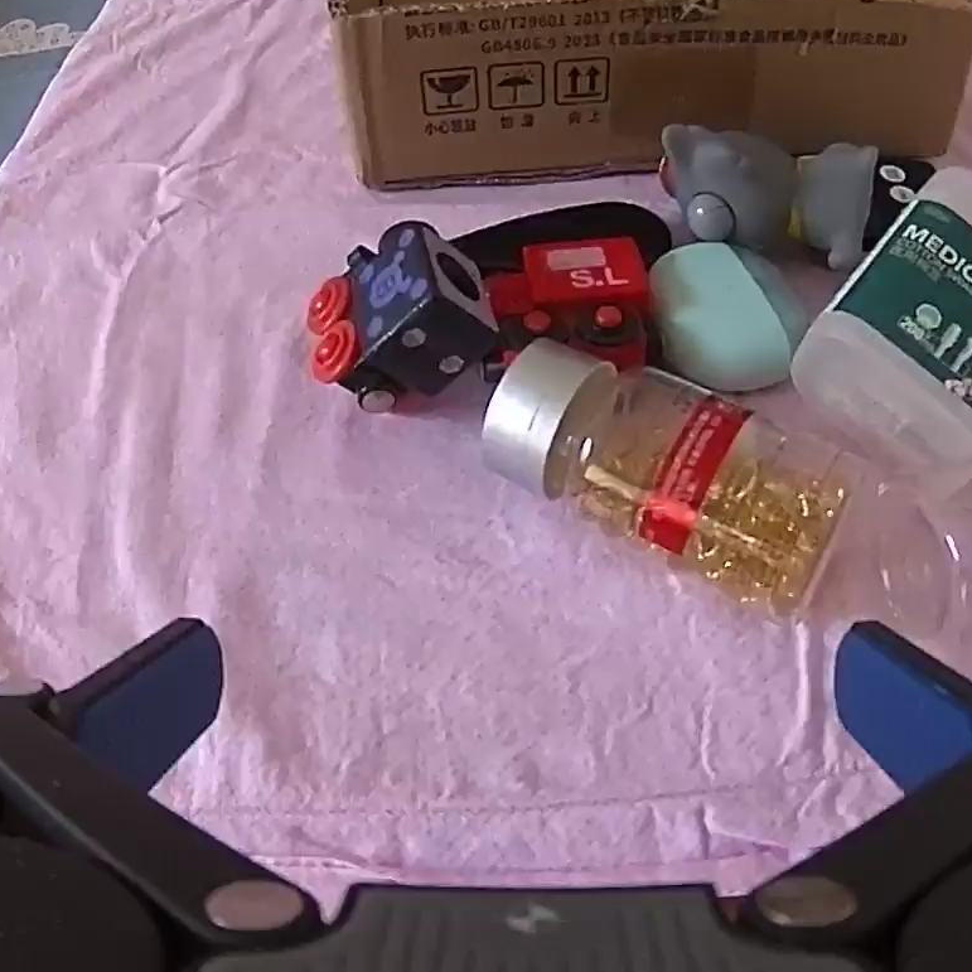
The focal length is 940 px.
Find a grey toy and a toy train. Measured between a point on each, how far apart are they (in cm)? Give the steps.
Grey toy: pixel (746, 193), depth ≈ 29.6 cm
Toy train: pixel (411, 313), depth ≈ 24.6 cm
Gap across the image ≈ 11.1 cm
Depth gap = 29.6 − 24.6 = 5.0 cm
Straight-line distance = √(gap across the image² + depth gap²) = √(11.1² + 5.0²) = 12.2 cm
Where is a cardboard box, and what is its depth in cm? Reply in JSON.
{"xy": [537, 5], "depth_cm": 30.2}
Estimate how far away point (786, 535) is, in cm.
21.5
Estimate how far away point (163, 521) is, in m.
0.255
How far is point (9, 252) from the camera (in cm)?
33.7
